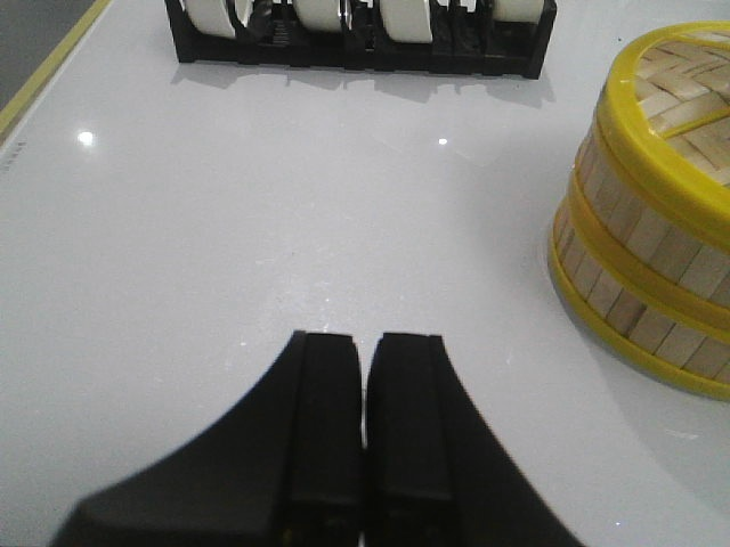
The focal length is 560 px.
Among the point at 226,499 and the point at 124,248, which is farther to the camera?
the point at 124,248

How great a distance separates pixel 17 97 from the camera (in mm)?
598

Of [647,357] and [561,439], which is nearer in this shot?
[561,439]

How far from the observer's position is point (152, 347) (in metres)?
0.374

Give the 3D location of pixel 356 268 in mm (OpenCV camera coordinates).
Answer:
(-7, 16, 429)

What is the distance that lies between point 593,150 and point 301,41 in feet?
1.212

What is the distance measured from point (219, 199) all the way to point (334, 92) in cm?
19.4

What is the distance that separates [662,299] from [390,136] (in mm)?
296

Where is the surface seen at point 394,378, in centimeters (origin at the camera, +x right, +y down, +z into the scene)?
(0.5, 2.3, 9.8)

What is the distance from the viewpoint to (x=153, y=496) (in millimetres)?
67

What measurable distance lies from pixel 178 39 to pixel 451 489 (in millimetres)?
626

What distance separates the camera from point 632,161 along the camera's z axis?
315 mm

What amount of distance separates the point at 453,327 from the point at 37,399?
27.0 centimetres

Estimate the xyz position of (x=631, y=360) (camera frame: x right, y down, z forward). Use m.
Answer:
(0.178, 0.076, 0.378)

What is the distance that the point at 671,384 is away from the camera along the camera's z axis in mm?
368

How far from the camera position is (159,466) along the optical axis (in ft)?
0.238

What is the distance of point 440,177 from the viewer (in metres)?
0.505

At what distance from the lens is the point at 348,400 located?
3.64 inches

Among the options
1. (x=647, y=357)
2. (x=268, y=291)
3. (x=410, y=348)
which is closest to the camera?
(x=410, y=348)

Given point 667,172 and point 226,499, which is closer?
point 226,499

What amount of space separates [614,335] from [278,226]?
262 mm

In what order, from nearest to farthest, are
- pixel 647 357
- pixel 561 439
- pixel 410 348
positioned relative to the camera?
pixel 410 348 → pixel 561 439 → pixel 647 357

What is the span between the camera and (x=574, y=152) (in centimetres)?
53.6
